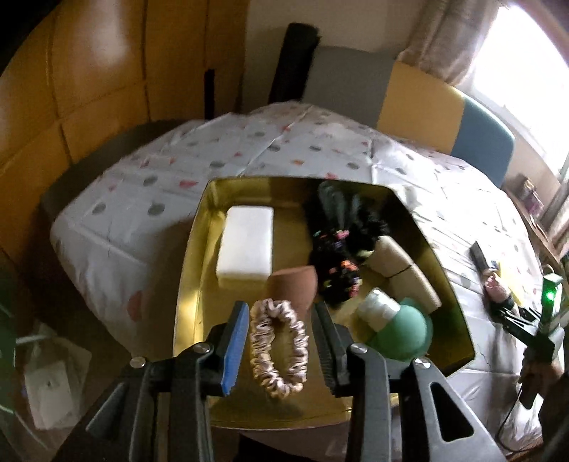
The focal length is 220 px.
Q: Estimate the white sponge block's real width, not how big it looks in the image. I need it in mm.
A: about 59 mm
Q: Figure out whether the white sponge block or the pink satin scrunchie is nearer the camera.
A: the pink satin scrunchie
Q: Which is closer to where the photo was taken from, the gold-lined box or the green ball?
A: the green ball
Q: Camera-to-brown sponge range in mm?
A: about 194 mm
